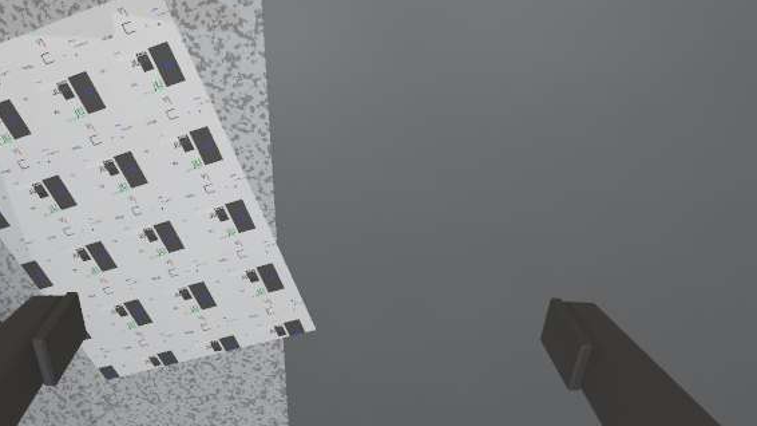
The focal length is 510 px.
Q: Robot, how far are your fingertips from the sheet of paper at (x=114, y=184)? I need it in cm.
A: 31.8
Q: How do I reposition the tool tip sideways and up or down so it's aimed at the spot at (x=110, y=348)? I need it in cm. Use signs: + is right and down.
A: -19.2, +25.8
Q: How far must the fingertips go to be at the spot at (x=55, y=161)? I need it in cm.
A: 33.5
Q: Along the tool's pointing axis, how far past the tip is the spot at (x=438, y=395)? I need it in cm.
A: 26.0
Q: If I want the jaws centered on the spot at (x=438, y=395) vertically in the wrist view, how far up or down do I go? I need it in cm. Count down as positive.
A: +30.9
